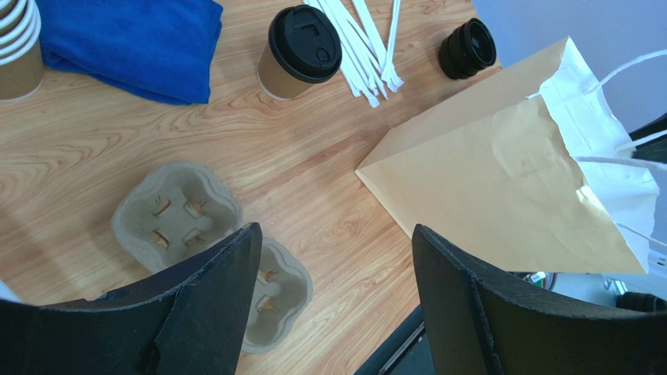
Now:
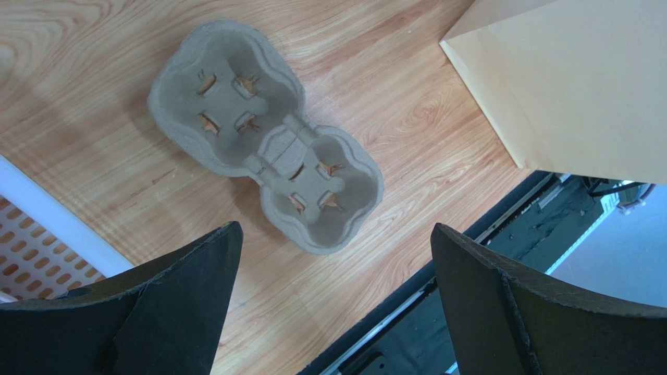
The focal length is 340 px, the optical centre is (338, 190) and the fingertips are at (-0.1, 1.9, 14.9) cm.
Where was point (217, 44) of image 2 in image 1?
[173, 177]
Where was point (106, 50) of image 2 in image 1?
[80, 183]
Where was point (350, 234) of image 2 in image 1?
[283, 332]
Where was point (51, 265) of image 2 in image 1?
out of view
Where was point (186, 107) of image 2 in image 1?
[142, 225]
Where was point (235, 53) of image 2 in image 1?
[188, 183]
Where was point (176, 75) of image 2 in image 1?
[137, 200]
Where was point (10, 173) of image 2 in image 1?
out of view
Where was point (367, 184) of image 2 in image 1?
[298, 286]
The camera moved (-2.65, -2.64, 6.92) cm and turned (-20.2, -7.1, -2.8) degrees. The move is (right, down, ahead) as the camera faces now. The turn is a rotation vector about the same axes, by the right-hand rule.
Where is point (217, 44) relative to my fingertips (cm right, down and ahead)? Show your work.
Same point in image 1: (173, 177)
Lens distortion: small
Without the rotation = (173, 177) rotated by (20.2, 7.1, 2.8) degrees = (215, 46)
Disparity in x = 215 - 217 = -2 px, too small to triangulate
Depth by eye ≈ 25.7 cm
Right of the camera ≈ -9.3 cm
Down from the camera ≈ -11.2 cm
From the fingertips = (right, down, depth) - fingertips = (-9.3, -11.2, 25.7) - (-0.1, 1.9, 14.9) = (-9.2, -13.1, 10.8) cm
Between the fingers? no
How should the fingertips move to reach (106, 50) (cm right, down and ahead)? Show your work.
Same point in image 1: (80, 183)
Lens distortion: small
Without the rotation = (80, 183) rotated by (20.2, 7.1, 2.8) degrees = (128, 51)
Disparity in x = 128 - 106 = 22 px
Pixels from centre = 128 - 338 = -210 px
Depth = (focal length · move right - pixels from centre · move ahead) / disparity = (340 · (-2.65) - (-210) · 6.92) / 22 = (-901 - (-1453.2)) / 22 = 552.2 / 22 = 25.1 cm
Right of the camera ≈ -17.4 cm
Down from the camera ≈ -10.5 cm
From the fingertips = (right, down, depth) - fingertips = (-17.4, -10.5, 25.1) - (-0.1, 1.9, 14.9) = (-17.3, -12.4, 10.2) cm
Between the fingers? no
